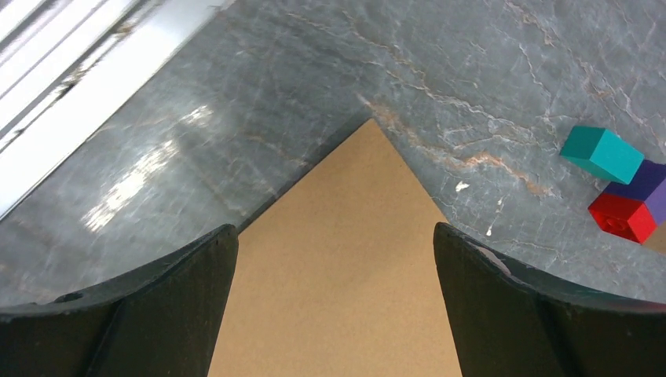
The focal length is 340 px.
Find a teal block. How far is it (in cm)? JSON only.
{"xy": [595, 148], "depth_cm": 23.8}
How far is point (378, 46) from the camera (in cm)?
20.4
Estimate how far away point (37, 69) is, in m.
0.161
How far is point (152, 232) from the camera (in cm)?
19.3
